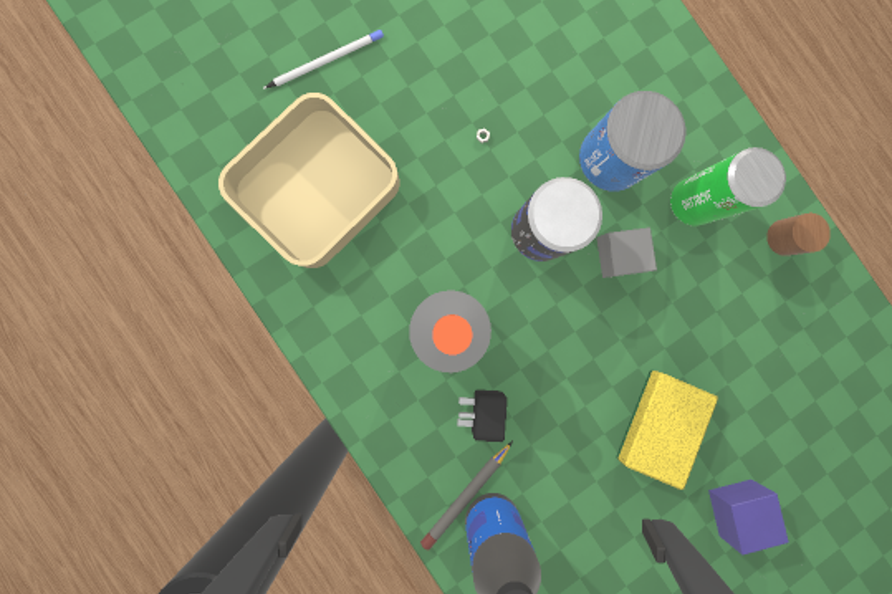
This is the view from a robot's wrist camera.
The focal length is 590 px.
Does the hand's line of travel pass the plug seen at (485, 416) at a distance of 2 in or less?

no

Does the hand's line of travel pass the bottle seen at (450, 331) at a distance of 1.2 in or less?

yes

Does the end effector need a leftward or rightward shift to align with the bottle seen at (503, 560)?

right

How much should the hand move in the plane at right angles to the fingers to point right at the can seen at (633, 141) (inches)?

5.6 in right; 5.6 in up

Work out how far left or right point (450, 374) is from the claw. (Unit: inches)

1.0 in left

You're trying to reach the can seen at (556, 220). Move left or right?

right

